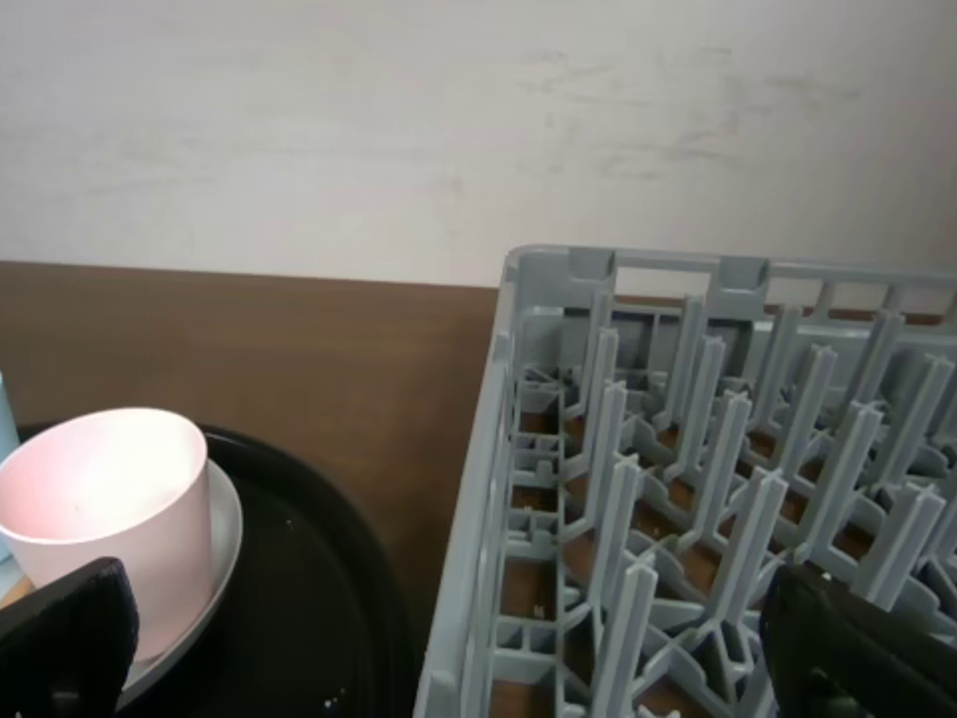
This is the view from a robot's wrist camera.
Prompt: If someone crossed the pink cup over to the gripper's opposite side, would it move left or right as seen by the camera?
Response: right

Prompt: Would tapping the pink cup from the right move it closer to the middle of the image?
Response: no

